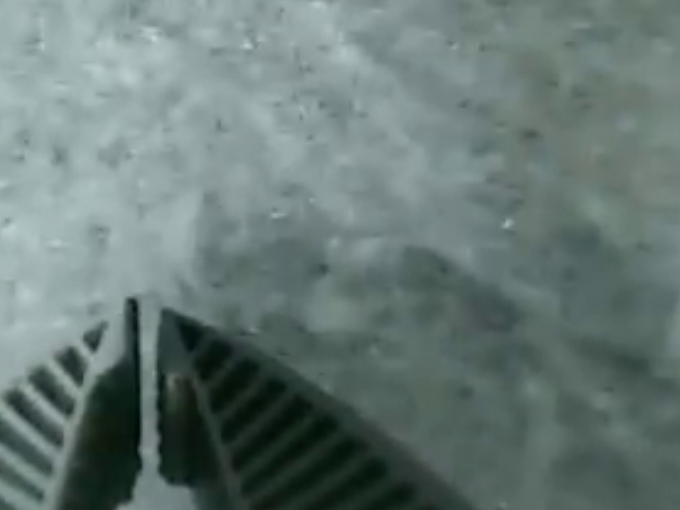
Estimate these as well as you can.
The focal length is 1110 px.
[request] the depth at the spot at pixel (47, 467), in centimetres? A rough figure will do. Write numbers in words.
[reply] ten centimetres
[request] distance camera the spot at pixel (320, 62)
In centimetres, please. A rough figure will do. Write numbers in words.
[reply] fifteen centimetres
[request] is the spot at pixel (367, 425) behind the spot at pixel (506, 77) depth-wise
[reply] nope
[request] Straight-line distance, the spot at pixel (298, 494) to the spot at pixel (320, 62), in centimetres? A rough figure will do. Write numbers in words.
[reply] seven centimetres
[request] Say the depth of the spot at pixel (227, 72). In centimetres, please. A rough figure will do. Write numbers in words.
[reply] fifteen centimetres
